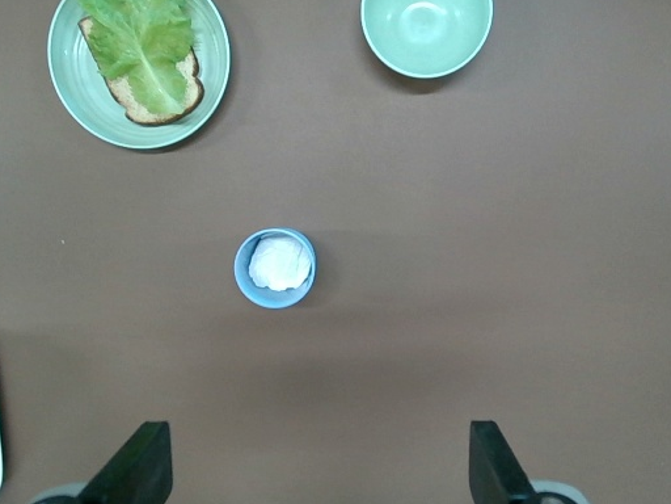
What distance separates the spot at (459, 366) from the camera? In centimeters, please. 61.1
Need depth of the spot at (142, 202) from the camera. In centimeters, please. 60.3
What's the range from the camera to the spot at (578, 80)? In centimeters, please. 56.3
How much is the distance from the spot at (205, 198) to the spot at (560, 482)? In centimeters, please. 55.4
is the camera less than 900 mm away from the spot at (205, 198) Yes.
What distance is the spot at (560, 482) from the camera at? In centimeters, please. 62.2
